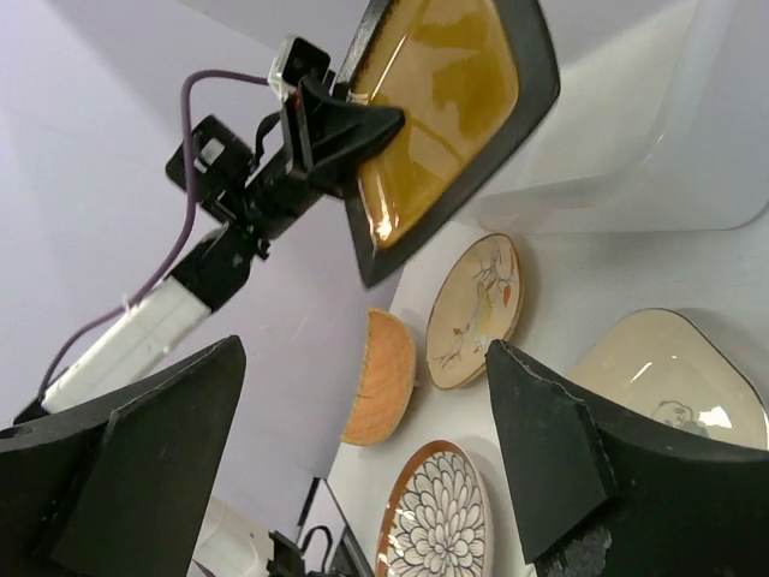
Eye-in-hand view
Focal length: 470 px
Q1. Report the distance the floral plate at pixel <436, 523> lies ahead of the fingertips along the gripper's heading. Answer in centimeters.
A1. approx. 4.8 cm

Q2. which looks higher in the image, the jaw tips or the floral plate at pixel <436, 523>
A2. the jaw tips

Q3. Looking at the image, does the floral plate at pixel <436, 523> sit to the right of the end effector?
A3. yep

